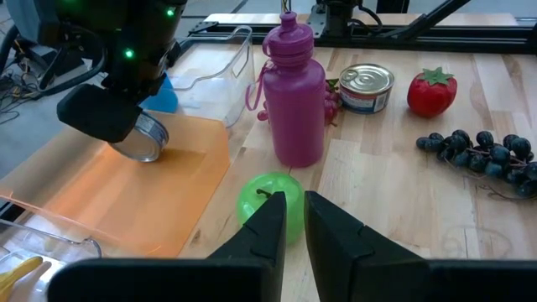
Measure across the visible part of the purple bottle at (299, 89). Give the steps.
Physical size ≈ 7.4 cm
Edge pixels: (259, 88), (324, 90)
Size in pixels = sqrt((324 - 259)^2 + (90 - 88)^2) = 65 px
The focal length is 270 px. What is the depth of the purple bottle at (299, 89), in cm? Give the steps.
Depth = focal length * physical size / size in pixels = 270 * 7.4 / 65 = 30.7 cm
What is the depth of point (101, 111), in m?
0.267
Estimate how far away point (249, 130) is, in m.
0.454
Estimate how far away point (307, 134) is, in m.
0.340
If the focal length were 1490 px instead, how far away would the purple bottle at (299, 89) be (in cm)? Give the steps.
Depth = focal length * physical size / size in pixels = 1490 * 7.4 / 65 = 169.6 cm
